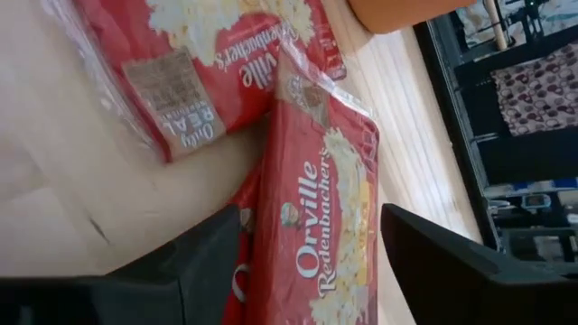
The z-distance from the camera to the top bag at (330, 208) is 15 centimeters.
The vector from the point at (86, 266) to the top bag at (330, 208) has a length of 10 centimeters.
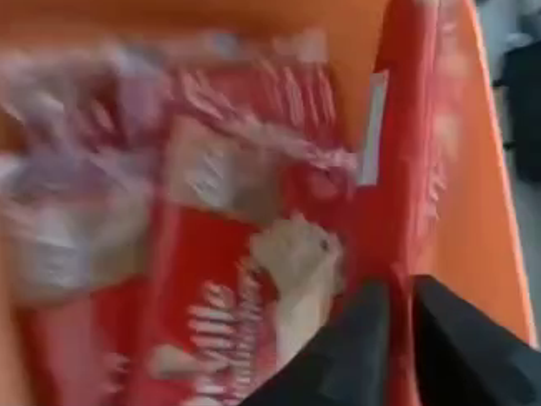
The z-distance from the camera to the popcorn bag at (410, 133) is 10 centimeters.
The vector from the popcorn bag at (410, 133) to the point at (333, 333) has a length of 5 centimeters.
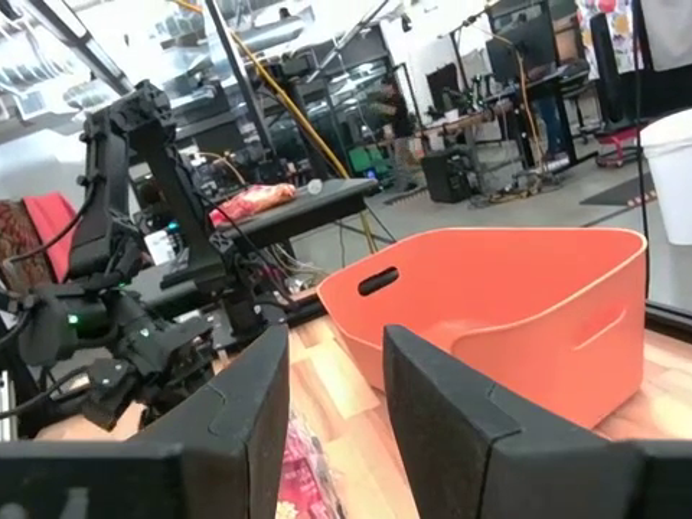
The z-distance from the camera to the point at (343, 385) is 54 centimeters.
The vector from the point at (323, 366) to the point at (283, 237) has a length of 49 centimeters.
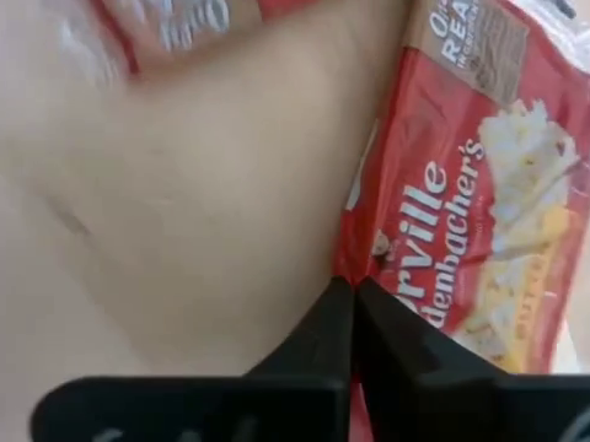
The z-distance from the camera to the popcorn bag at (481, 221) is 12 centimeters.
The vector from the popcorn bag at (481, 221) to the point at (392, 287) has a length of 4 centimeters.
